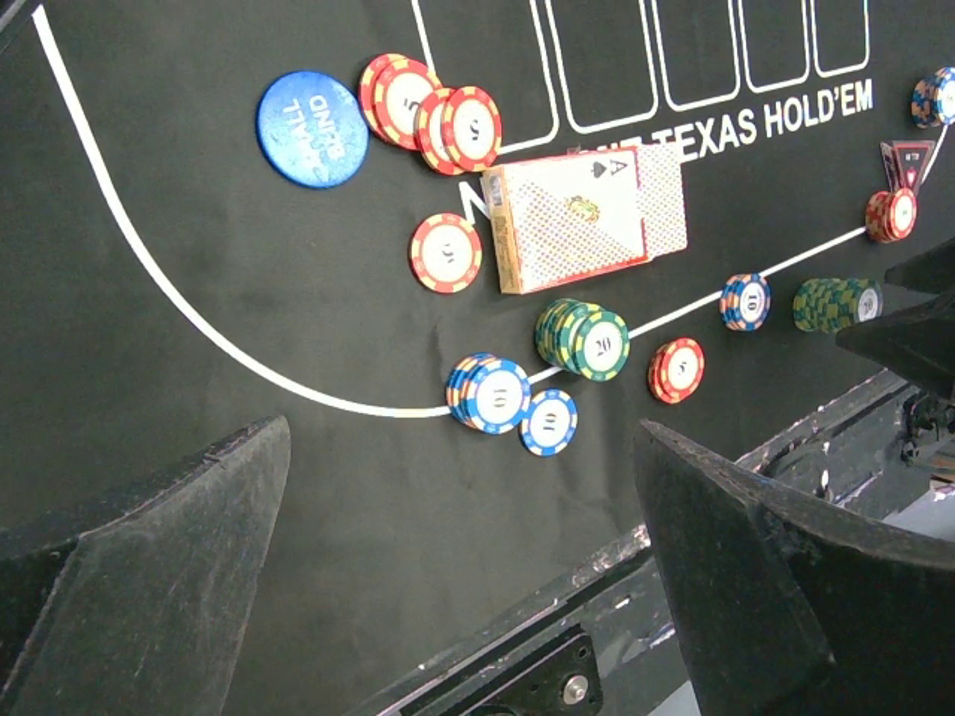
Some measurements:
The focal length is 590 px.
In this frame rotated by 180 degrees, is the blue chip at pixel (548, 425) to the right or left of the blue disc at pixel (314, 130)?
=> Left
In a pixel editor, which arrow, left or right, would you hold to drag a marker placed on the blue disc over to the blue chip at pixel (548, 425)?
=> Right
